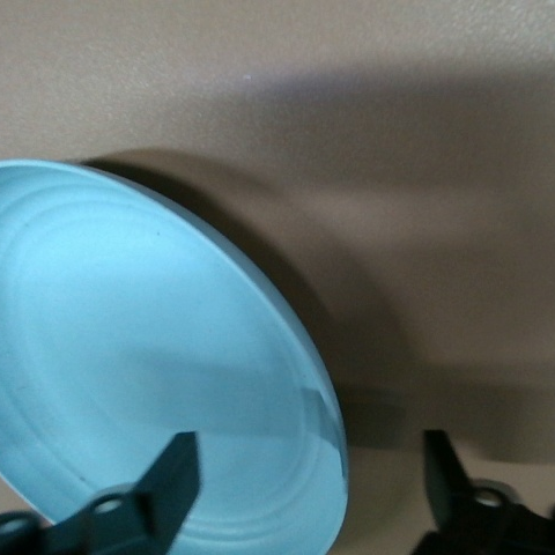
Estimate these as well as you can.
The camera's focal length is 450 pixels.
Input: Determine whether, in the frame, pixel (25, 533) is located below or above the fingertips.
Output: Below.
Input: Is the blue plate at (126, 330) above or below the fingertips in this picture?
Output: Above.
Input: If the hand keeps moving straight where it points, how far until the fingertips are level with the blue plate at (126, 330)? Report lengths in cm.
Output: 3.2cm.
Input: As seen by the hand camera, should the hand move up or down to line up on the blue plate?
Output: Up.
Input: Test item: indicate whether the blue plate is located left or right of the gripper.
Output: Left.
